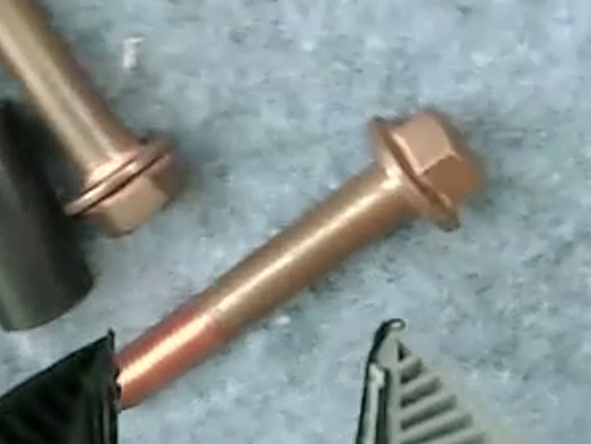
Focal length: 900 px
**What depth does the camera see the surface at x=371, y=231 at? [inches] A rough figure will do.**
The estimated depth of the surface at x=371, y=231 from the camera is 6 inches.

**Estimate depth: the loose sleeve at x=4, y=218. [inches] A rough figure will do.**
The camera sees the loose sleeve at x=4, y=218 at a depth of 5 inches.

**From where this photo was taken, how far away is the surface at x=213, y=305? [inches] A rough figure will do.**
The depth of the surface at x=213, y=305 is 6 inches.

**What depth does the camera see the surface at x=574, y=407 at? [inches] A rough figure will do.**
The camera sees the surface at x=574, y=407 at a depth of 6 inches.

**Say how far the loose sleeve at x=4, y=218 is from the surface at x=371, y=231. [inches] A rough figure will do.**
The loose sleeve at x=4, y=218 and the surface at x=371, y=231 are 2 inches apart.

**what is distance of the surface at x=586, y=441 to the camera
[inches] A rough figure will do.**
The distance from the camera to the surface at x=586, y=441 is 6 inches.

